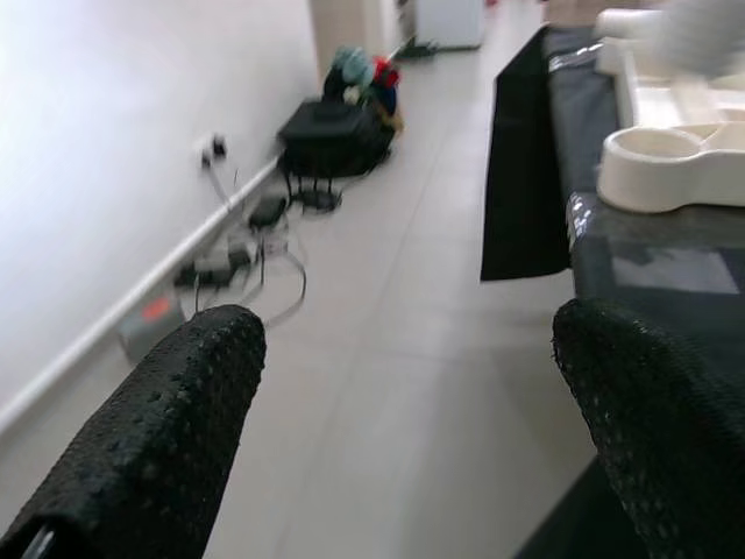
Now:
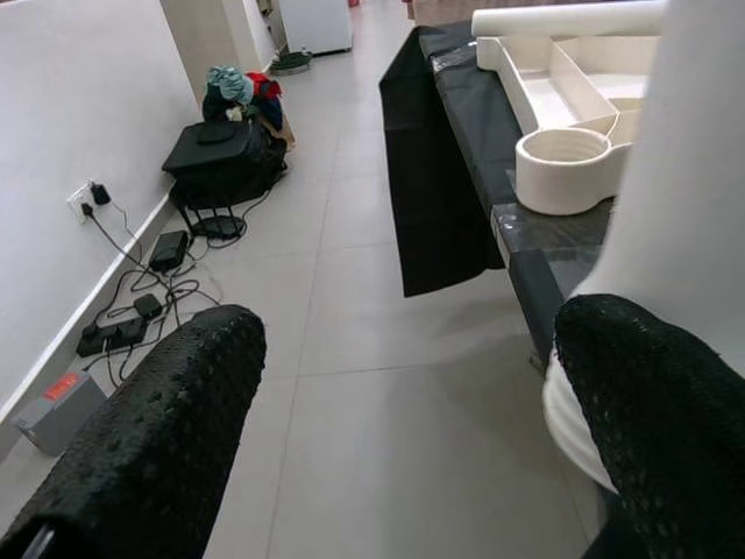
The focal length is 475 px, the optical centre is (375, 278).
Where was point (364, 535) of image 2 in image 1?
[387, 507]
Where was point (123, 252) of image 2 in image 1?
[229, 203]
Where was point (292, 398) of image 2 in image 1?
[348, 366]
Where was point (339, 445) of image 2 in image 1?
[382, 419]
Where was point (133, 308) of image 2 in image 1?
[226, 254]
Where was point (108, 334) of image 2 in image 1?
[201, 272]
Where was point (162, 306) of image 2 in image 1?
[251, 257]
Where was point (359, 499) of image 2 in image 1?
[389, 472]
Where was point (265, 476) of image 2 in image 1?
[309, 430]
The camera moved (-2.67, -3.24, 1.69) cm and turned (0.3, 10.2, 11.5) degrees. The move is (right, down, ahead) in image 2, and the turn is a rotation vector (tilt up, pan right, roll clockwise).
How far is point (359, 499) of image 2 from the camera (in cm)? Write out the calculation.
In image 1: (389, 472)
Lens distortion: small
Corrected for the turn = (389, 472) rotated by (-0.3, -10.2, -11.5) degrees = (344, 477)
Disparity in y = 477 − 499 = -22 px
Pixels from centre = 477 − 278 = 199 px
Depth = (focal length × move down − pixels from centre × move ahead) / disparity = (475 × (-3.24) − 199 × 1.69) / (-22) = (-1539 − 336.31) / (-22) = -1875.31 / (-22) = 85.2 cm
